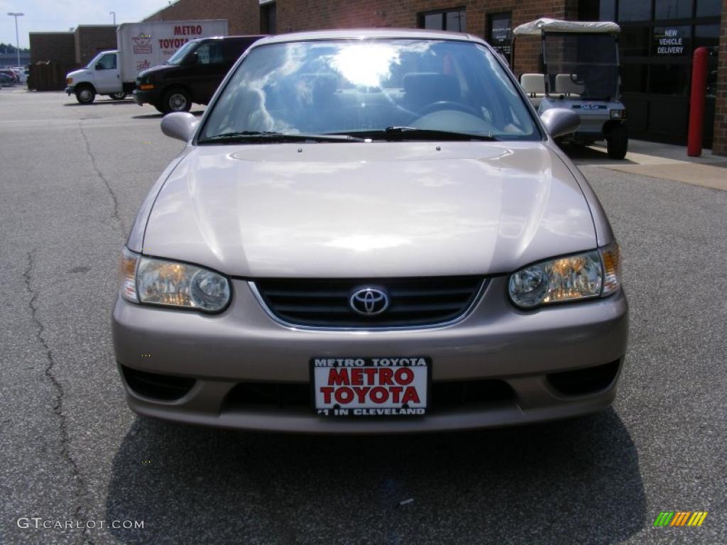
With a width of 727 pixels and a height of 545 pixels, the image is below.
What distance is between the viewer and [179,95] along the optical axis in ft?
71.7

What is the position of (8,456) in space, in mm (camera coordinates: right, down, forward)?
(-1258, 652, 3023)

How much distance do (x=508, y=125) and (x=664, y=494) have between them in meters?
1.77

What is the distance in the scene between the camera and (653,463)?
115 inches

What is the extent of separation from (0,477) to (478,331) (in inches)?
66.2

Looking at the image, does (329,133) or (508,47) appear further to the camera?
(508,47)

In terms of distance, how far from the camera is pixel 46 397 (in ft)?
11.7

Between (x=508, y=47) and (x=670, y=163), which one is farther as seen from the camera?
(x=508, y=47)

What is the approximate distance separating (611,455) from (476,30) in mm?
16202

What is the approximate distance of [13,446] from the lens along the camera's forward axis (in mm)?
3105

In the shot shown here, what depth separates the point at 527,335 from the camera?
2496mm

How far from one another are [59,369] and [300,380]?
1.86 metres

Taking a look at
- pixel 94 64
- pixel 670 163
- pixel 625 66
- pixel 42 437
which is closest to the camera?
pixel 42 437

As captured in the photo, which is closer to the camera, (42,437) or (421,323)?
(421,323)

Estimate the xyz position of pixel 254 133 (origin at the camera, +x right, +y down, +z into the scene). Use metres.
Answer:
(-0.48, -0.61, 3.75)

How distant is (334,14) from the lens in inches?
1034

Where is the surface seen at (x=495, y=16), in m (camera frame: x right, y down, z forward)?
(2.71, -5.27, 17.58)

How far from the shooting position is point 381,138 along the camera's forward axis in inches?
143

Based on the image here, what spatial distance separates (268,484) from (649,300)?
9.56ft

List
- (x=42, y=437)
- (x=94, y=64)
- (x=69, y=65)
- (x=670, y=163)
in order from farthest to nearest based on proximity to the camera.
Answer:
(x=69, y=65), (x=94, y=64), (x=670, y=163), (x=42, y=437)

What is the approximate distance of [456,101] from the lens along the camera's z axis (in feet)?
12.8

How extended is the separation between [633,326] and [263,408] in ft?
8.19

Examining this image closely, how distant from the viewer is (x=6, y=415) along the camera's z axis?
3.39m
